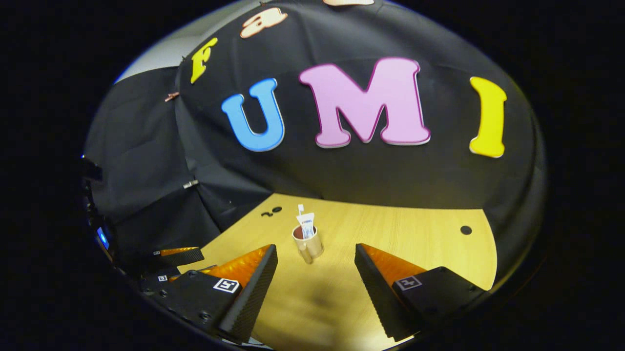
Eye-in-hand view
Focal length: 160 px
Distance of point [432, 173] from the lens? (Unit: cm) Approximately 40.9cm
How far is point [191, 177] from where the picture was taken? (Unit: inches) Approximately 30.1in
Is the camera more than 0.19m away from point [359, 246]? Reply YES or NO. NO
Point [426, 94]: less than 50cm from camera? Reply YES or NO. YES
